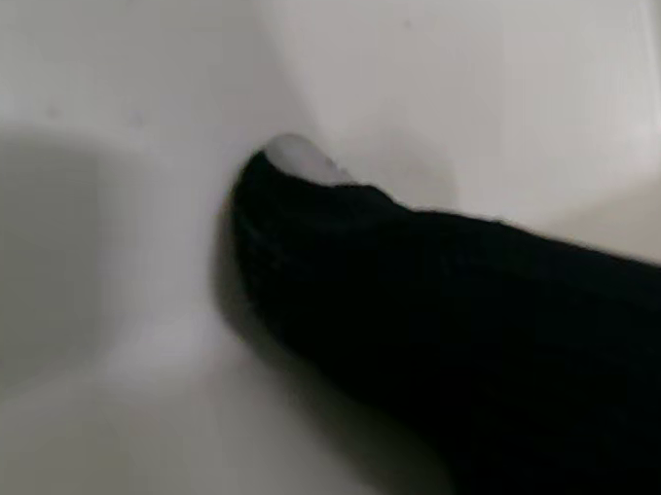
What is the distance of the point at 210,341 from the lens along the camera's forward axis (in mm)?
120

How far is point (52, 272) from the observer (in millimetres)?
107

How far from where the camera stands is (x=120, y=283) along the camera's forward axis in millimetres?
112

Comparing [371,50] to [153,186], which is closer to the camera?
[153,186]

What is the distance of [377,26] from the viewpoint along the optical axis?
13.5 cm

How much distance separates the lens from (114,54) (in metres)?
0.109

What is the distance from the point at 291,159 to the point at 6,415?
7.3 centimetres

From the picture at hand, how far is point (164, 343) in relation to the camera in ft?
0.381

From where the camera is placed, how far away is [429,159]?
5.68 inches

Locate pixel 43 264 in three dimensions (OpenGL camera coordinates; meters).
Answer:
(-0.053, -0.003, -0.106)

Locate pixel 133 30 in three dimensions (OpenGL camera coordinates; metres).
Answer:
(-0.038, 0.043, -0.111)

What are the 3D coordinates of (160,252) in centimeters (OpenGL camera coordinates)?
(-3.5, -0.1, -11.5)

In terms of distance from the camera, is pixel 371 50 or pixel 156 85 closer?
pixel 156 85

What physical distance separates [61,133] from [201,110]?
0.026m

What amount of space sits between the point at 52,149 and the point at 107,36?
2.4 centimetres

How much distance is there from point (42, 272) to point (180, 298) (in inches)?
1.00

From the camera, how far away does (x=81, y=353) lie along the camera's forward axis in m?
0.110

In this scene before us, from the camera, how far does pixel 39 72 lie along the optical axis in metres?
0.104

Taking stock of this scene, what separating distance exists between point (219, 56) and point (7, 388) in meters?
0.077
